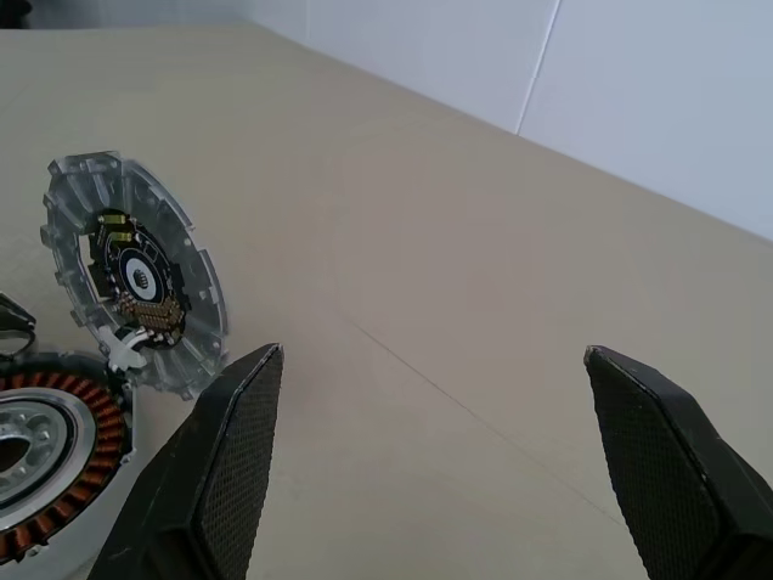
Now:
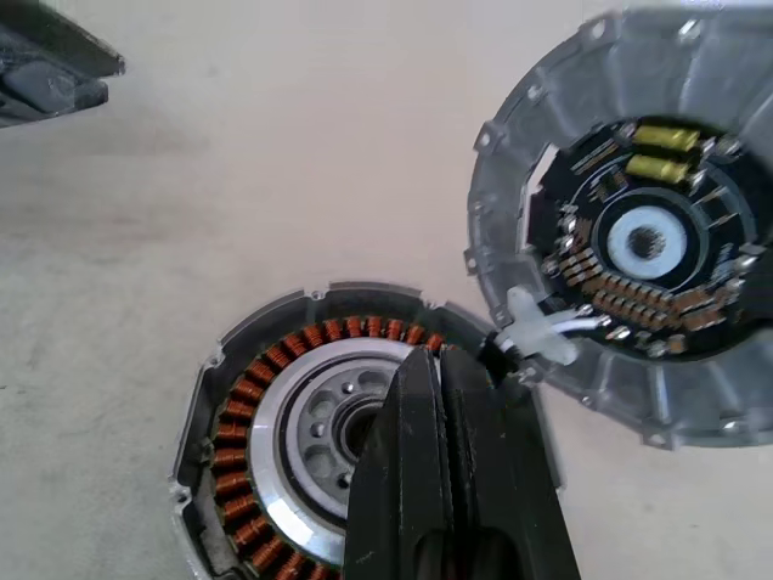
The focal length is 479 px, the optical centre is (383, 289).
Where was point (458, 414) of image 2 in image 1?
on the gripper
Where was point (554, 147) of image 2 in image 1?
[74, 238]
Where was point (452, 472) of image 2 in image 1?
on the gripper
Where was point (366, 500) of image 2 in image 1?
on the gripper
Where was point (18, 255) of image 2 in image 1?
out of view
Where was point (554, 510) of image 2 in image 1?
on the gripper
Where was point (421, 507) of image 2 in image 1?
on the gripper
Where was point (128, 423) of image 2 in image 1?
out of view
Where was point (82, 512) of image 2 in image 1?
out of view
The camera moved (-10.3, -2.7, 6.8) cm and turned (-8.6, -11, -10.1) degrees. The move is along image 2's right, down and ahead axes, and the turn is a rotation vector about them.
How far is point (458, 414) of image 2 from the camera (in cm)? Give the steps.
In image 1: it moves with the camera, so can't triangulate
Depth by eye ~ 7.3 cm
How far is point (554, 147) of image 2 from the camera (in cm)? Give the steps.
In image 1: (74, 238)
Lens distortion: small
Corrected for the turn = (74, 238) rotated by (8.6, 11, 10.1) degrees = (201, 129)
Shift in x = 201 - 554 = -353 px
Pixels from centre = 201 - 383 = -182 px
Depth = (focal length * move right - pixels from centre * move ahead) / shift = (479 * (-10.3) - (-182) * 6.8) / (-353) = (-4933.7 - (-1237.6)) / (-353) = -3696.1 / (-353) = 10.5 cm
